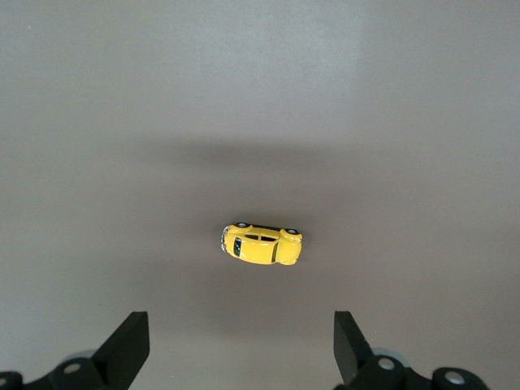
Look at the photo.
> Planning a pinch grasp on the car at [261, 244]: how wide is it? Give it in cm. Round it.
5
